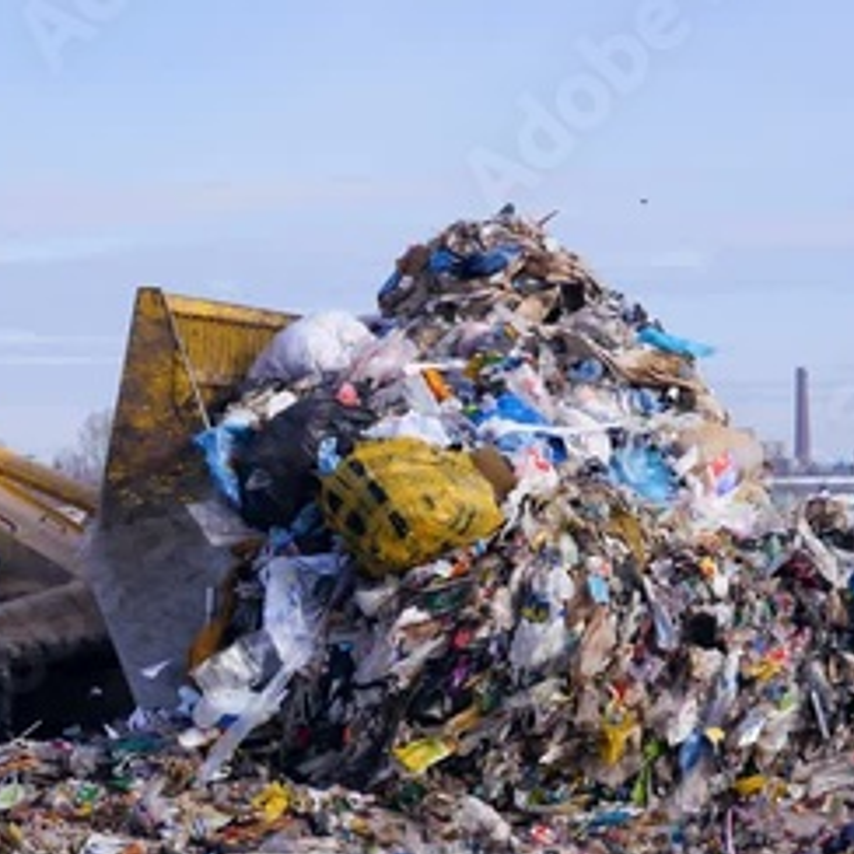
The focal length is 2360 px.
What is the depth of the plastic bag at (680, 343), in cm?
845.7
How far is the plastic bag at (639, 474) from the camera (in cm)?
773.0
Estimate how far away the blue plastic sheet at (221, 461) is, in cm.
744.9
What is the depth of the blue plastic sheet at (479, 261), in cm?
835.9
